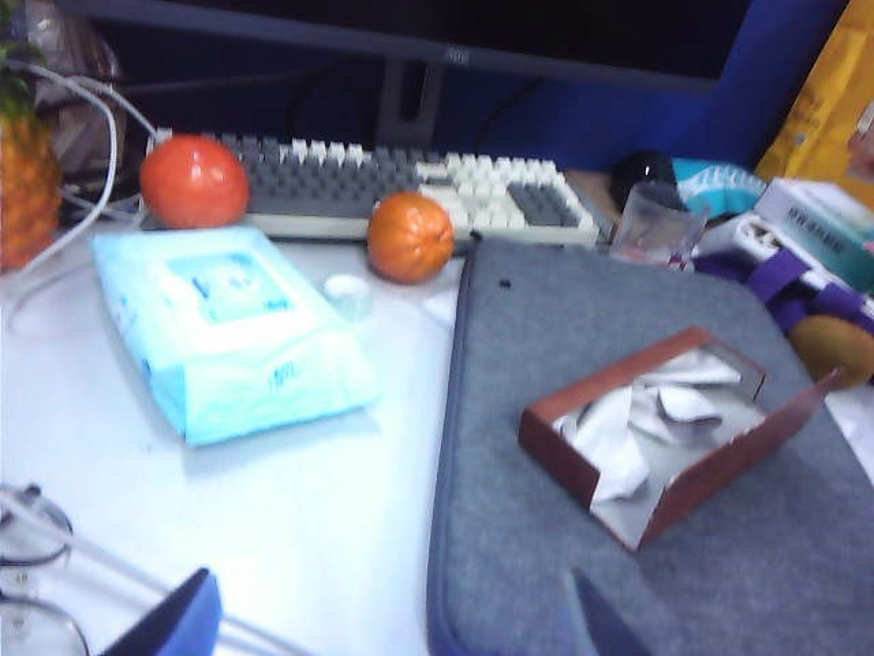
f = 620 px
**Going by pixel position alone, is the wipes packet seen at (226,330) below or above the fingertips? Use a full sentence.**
The wipes packet seen at (226,330) appears above the fingertips in the image.

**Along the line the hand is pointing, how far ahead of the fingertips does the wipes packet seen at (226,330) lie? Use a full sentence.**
The gripper's remaining advance to be level with the wipes packet seen at (226,330) is 26.4 cm.

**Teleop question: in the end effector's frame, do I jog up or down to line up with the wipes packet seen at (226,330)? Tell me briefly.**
Move the gripper down.

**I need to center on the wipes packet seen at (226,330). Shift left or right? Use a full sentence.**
The side of the gripper that the wipes packet seen at (226,330) is on is the left.

